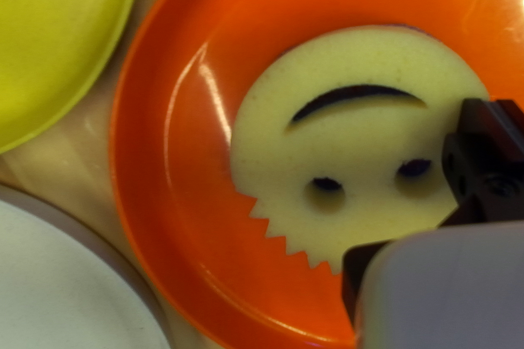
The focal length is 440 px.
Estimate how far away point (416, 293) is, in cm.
6.9
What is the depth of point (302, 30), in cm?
19.0
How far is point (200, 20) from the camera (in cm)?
18.6
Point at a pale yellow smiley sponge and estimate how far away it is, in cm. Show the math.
Location: (347, 118)
Edges: (244, 194), (480, 82)
Size in the image = √((480 - 244)² + (194 - 82)²) = 261 px
Real size ≈ 9.7 cm
Depth = focal length · real size / size in the image = 440 · 9.7 / 261 = 16.4 cm
